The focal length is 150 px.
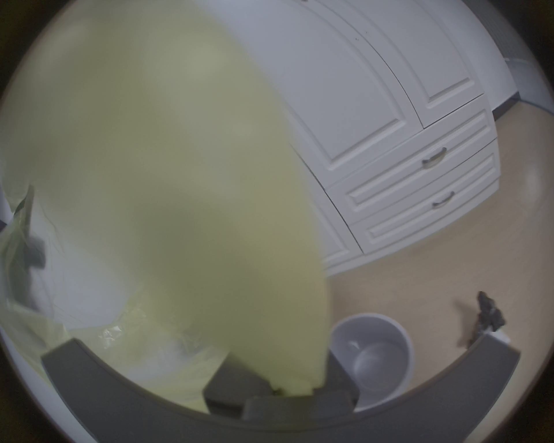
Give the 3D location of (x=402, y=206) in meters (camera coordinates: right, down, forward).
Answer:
(0.464, -0.056, 0.448)

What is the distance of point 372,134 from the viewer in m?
0.36

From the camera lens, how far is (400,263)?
517 millimetres

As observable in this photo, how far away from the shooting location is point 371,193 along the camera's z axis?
0.46 metres

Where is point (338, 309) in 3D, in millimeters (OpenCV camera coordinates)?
(275, 386, 578)

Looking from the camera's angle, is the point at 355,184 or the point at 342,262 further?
the point at 342,262

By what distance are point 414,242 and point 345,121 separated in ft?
1.93

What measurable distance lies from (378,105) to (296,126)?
0.26m

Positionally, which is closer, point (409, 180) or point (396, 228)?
point (409, 180)

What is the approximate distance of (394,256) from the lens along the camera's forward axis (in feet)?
1.84

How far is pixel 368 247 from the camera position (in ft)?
1.91

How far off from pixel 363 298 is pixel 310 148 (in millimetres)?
617

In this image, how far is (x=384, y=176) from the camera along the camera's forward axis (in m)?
0.42

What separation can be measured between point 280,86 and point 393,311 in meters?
0.83

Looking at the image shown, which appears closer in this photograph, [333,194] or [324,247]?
[333,194]

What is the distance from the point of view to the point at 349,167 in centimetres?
43.4

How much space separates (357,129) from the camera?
1.202ft

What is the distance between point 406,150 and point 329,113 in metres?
0.27

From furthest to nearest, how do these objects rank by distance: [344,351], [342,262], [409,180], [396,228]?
1. [342,262]
2. [396,228]
3. [409,180]
4. [344,351]

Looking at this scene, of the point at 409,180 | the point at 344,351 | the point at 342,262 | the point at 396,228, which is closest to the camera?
the point at 344,351

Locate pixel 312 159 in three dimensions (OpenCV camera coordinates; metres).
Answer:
(0.117, -0.200, 0.453)

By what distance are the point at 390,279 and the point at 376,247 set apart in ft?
0.49

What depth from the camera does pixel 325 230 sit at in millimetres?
593
